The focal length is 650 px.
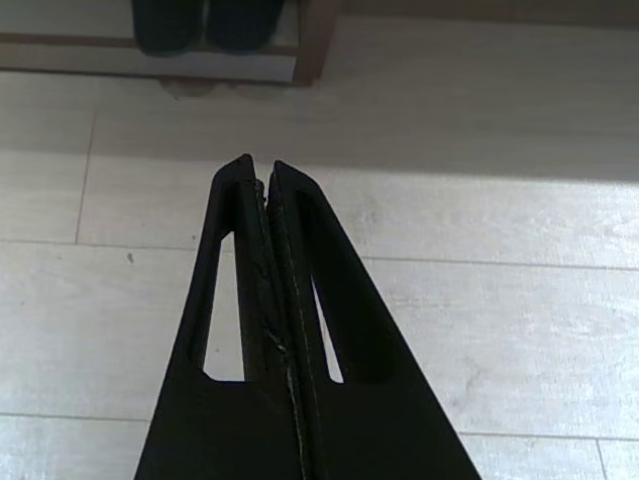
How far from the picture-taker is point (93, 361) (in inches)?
26.70

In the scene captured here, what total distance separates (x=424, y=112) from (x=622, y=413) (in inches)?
16.76

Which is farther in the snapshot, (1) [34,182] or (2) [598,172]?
(2) [598,172]

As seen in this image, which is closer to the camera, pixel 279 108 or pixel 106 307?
pixel 106 307

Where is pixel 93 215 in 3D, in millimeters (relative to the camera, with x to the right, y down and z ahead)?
(-273, -29, 748)

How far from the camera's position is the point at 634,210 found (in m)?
0.90

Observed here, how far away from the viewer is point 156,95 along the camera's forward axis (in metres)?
0.84

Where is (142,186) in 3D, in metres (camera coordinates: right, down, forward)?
(-0.220, -0.067, 0.777)

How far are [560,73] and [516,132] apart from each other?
136 mm

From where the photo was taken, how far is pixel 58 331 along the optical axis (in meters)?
0.68

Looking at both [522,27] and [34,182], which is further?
[522,27]

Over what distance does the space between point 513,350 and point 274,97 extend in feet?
1.41

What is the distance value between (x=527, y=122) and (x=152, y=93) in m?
0.51

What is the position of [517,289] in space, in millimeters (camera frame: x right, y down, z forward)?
(227, 56, 814)

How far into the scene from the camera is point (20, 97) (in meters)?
0.80

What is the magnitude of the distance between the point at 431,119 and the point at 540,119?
153 mm

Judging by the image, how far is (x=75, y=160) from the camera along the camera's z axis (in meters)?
0.77

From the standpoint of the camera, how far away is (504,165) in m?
0.89

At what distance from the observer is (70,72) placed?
81.8 cm

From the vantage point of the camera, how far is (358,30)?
3.084 ft

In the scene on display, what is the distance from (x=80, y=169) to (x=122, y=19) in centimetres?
20.0
